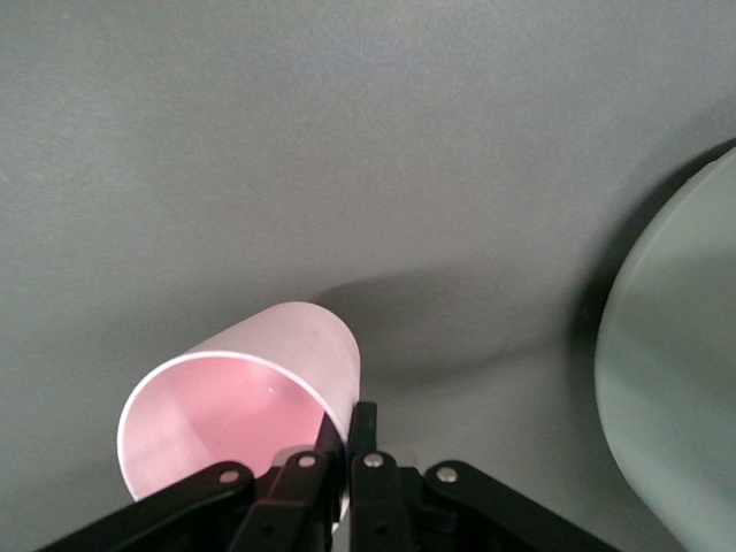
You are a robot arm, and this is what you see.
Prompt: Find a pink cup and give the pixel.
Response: [252, 398]

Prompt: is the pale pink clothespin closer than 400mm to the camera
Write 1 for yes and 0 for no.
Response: This image doesn't seem to have a pale pink clothespin in it.

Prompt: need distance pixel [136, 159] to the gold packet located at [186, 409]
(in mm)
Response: I can't tell, because I don't see any gold packet.

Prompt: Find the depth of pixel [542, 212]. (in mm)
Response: About 233mm

